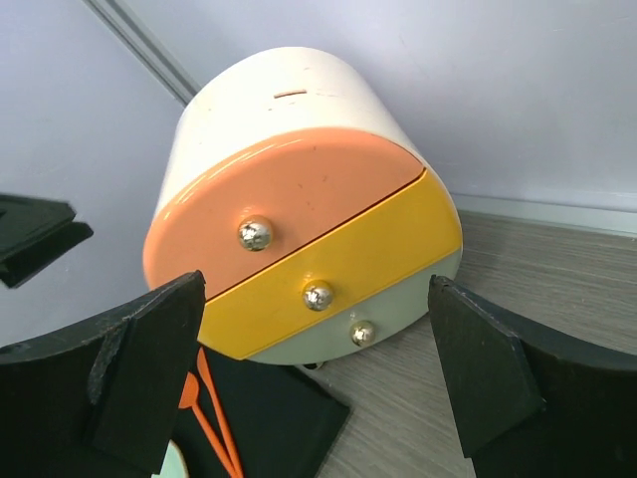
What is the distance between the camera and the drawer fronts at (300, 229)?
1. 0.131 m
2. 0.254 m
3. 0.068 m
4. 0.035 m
2

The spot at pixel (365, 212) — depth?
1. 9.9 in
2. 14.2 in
1

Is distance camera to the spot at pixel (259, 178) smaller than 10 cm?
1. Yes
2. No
2

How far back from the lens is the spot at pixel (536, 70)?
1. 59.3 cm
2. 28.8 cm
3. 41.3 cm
2

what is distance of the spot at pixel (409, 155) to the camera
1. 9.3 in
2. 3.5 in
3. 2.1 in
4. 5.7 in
1

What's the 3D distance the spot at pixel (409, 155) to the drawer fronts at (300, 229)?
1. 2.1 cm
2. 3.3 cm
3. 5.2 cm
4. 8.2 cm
4

